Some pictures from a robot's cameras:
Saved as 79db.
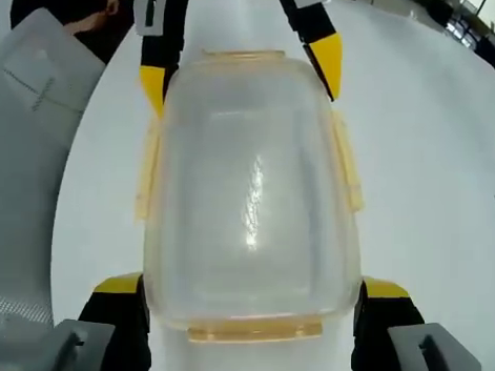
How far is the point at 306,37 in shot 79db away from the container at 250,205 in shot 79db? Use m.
0.103 metres

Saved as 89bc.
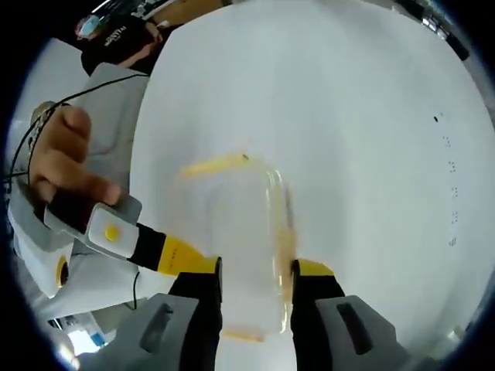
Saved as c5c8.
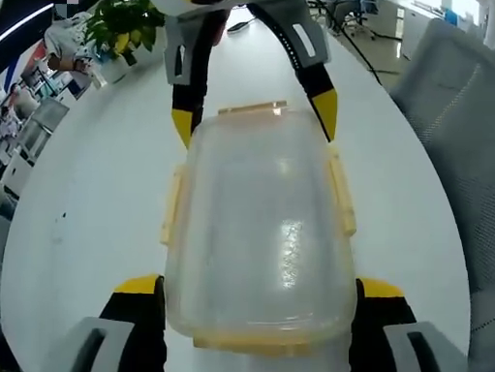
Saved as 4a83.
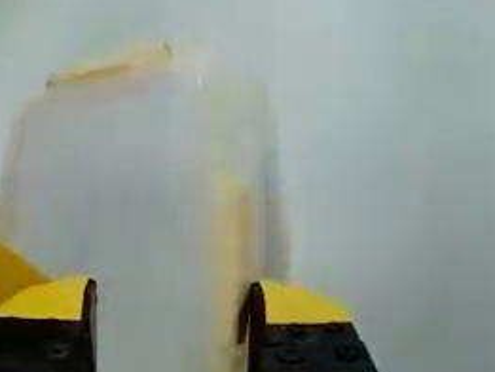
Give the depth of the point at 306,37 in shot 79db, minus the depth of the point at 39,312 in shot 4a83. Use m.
0.024 metres

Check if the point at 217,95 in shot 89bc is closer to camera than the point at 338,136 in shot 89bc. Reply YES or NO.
NO

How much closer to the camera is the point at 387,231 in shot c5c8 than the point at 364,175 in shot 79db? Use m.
0.031 metres

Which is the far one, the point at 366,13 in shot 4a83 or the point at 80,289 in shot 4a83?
the point at 366,13 in shot 4a83

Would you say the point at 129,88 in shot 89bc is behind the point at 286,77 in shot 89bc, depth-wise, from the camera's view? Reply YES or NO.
YES

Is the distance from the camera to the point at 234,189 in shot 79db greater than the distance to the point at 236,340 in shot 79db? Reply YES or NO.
YES

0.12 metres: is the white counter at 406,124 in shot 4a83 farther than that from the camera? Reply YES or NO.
YES

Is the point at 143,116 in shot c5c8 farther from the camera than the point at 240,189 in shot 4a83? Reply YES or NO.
YES

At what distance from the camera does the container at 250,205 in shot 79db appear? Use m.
0.113 metres

